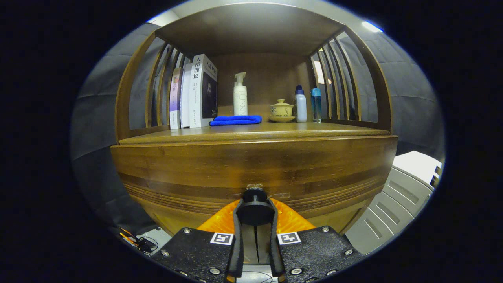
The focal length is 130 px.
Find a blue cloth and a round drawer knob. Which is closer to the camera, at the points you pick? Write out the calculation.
Blue cloth: pixel (235, 120), depth ≈ 33.1 cm
Round drawer knob: pixel (254, 210), depth ≈ 10.6 cm
Comparison: 10.6 < 33.1
Closer: round drawer knob
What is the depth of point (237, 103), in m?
0.37
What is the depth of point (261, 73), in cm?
43.7
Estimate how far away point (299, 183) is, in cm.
14.3
